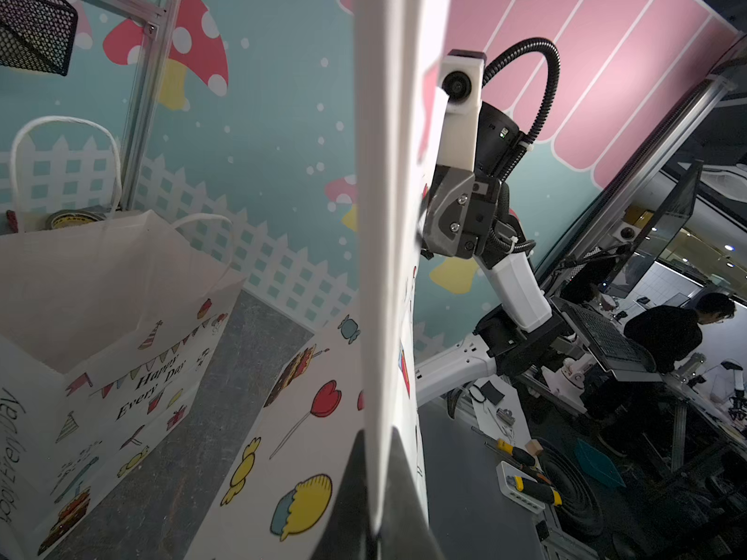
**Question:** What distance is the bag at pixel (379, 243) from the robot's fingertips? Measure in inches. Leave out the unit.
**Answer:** 2.5

